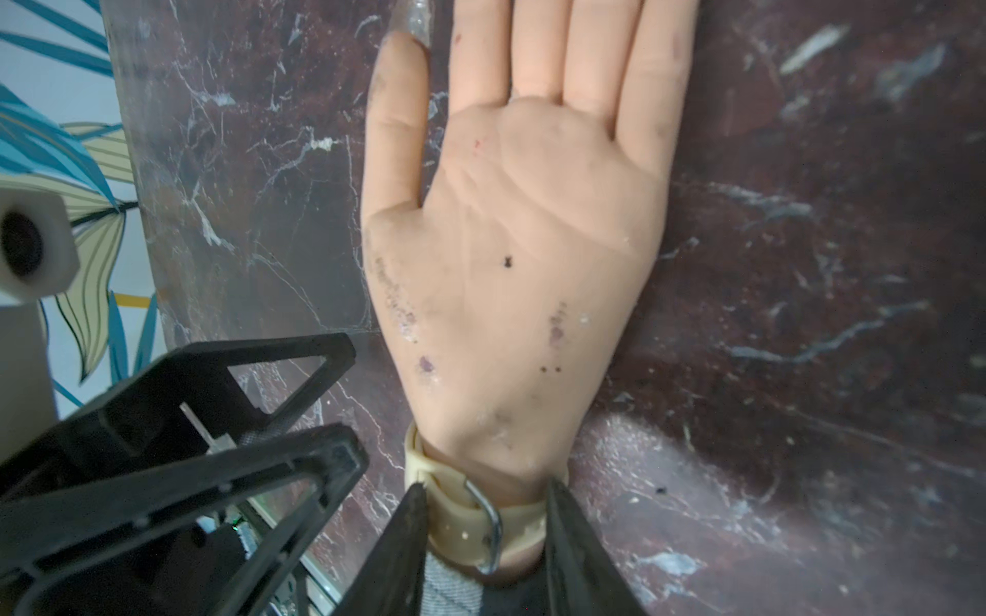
What would it take, sideways and vertically, for the arm to point at the small metal buckle (m)?
Answer:
right 0.002 m, down 0.001 m
Estimate the straight-line distance from the gripper tips to the beige strap. I need it in m.
Answer:
0.010 m
Distance of the small metal buckle from the lens (m)?
Answer:
0.088 m
